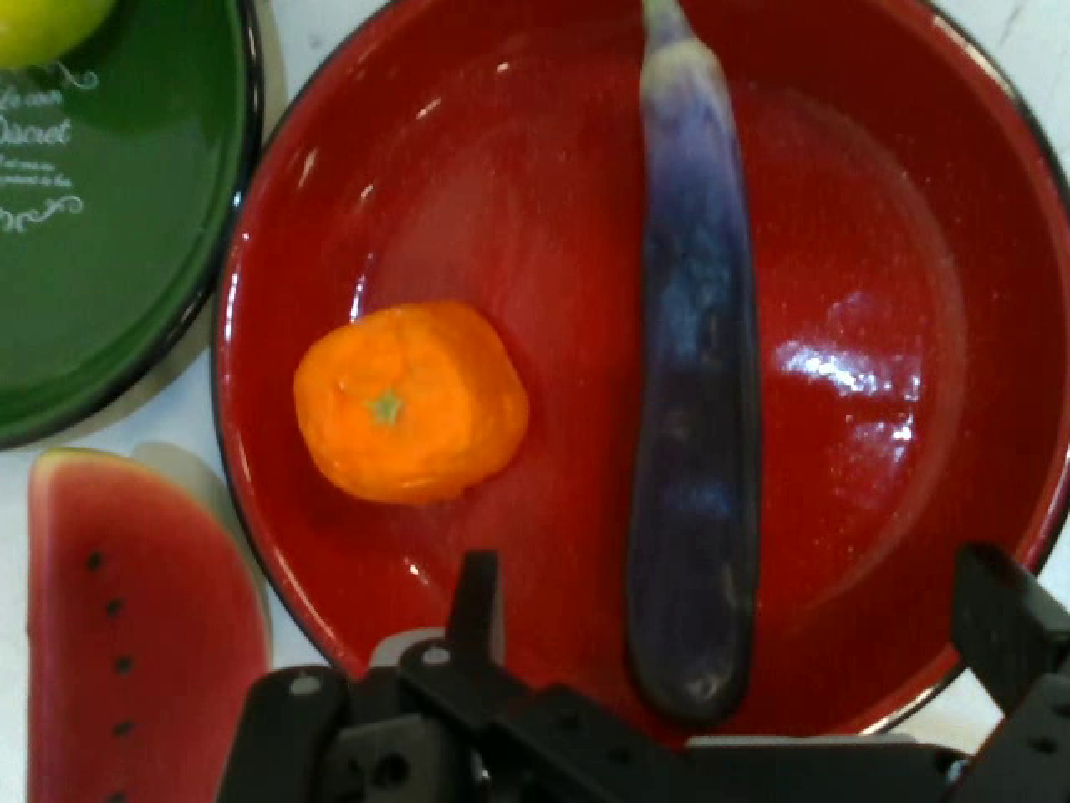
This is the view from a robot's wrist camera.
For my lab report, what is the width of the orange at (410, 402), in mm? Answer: 66 mm
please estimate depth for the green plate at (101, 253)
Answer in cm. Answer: 35.2 cm
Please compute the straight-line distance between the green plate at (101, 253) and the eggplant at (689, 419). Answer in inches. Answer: 8.5 in
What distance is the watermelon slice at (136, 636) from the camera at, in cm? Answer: 29.4 cm
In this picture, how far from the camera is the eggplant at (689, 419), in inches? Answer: 10.8 in
